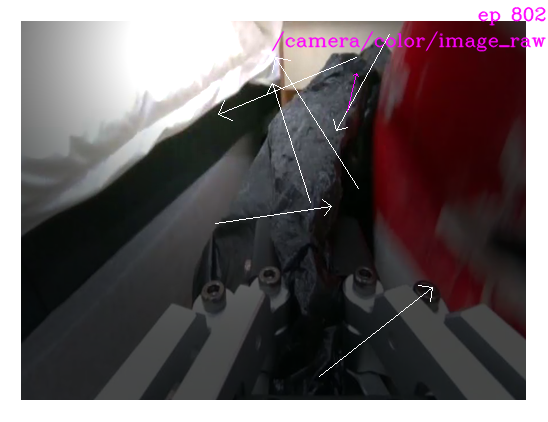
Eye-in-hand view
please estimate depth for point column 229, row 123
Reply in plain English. Around 74.4 cm.
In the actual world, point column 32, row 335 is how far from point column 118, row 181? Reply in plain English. It's about 18.7 cm.
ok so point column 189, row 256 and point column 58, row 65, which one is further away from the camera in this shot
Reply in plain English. That's point column 189, row 256.
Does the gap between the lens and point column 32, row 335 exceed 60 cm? No.
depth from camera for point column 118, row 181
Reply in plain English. Around 45.0 cm.
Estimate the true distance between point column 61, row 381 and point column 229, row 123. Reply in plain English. Roughly 52.6 cm in a straight line.
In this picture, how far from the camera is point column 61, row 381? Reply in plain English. 39.2 cm or so.
